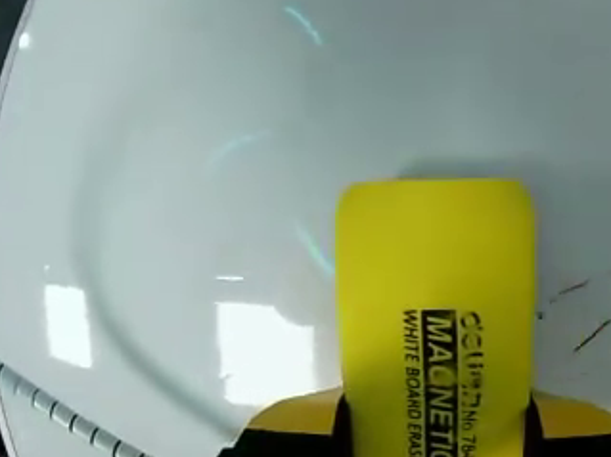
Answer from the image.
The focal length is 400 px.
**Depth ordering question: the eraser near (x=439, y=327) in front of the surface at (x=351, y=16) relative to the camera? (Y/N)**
Y

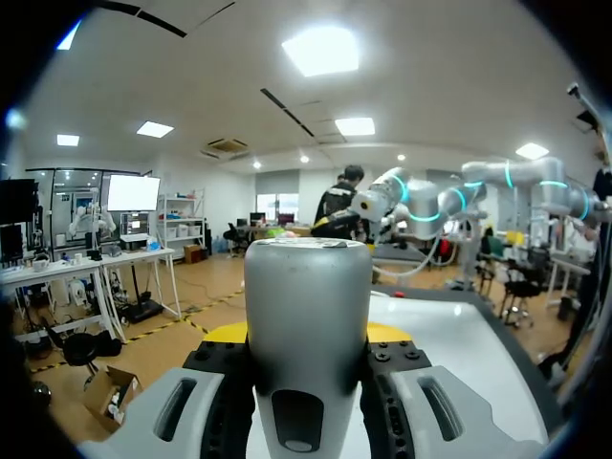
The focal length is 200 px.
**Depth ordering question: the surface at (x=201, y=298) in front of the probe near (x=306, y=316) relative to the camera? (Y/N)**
N

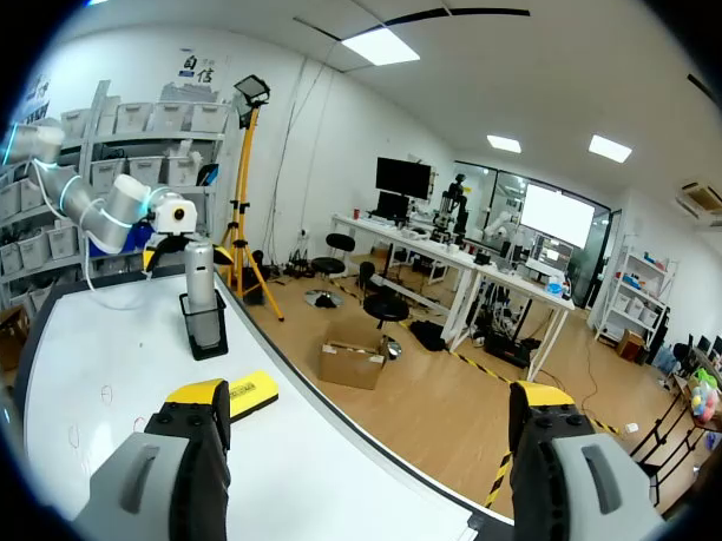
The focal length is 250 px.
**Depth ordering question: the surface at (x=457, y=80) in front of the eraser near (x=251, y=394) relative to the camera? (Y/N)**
N

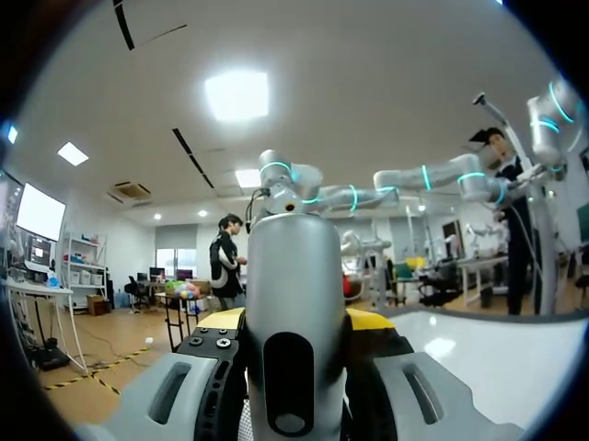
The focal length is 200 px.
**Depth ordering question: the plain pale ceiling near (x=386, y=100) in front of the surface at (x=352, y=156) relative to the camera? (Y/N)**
Y

